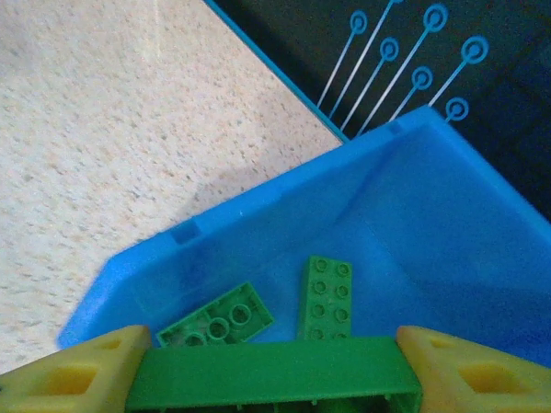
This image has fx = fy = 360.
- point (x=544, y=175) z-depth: 0.252 m.
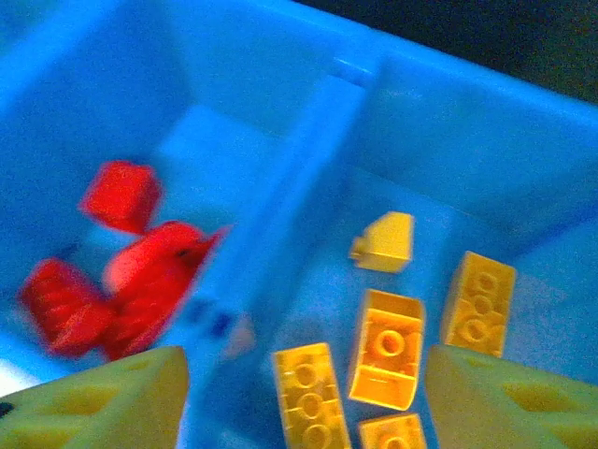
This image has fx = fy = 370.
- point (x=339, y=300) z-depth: 0.246 m.
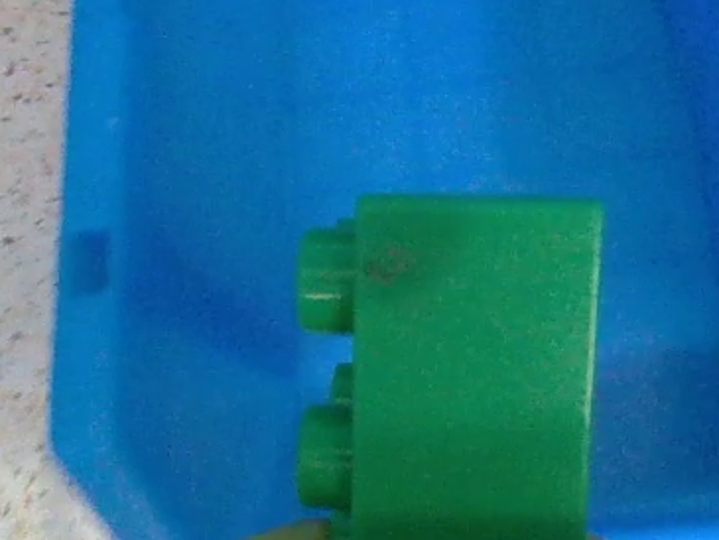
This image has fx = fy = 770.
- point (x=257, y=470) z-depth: 0.181 m.
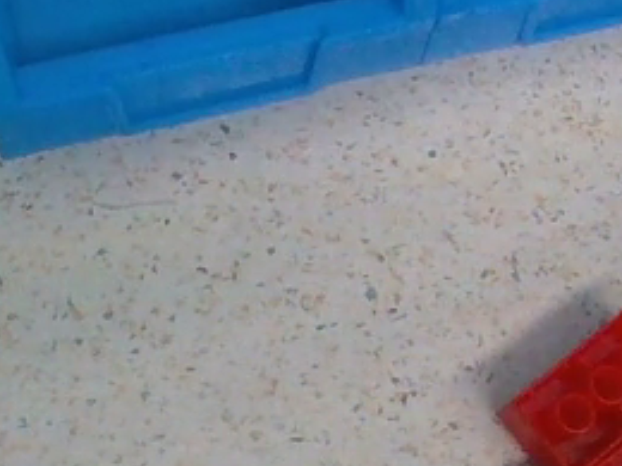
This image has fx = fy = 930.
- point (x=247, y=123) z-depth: 0.357 m.
